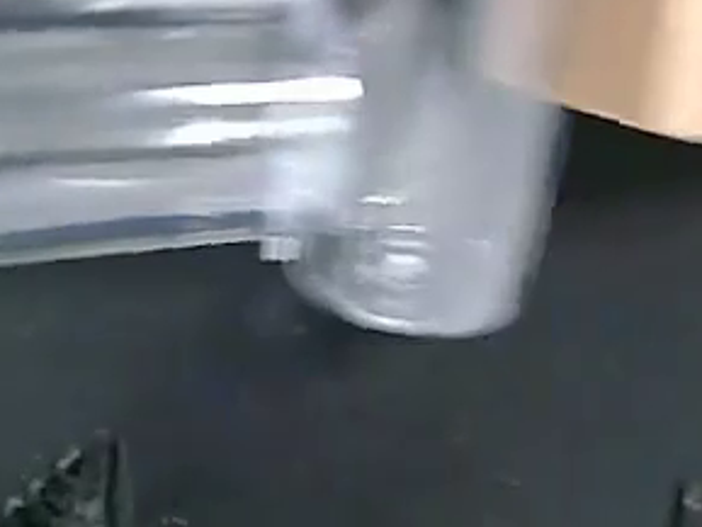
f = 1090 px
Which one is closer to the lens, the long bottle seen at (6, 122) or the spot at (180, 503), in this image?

The long bottle seen at (6, 122), it seems.

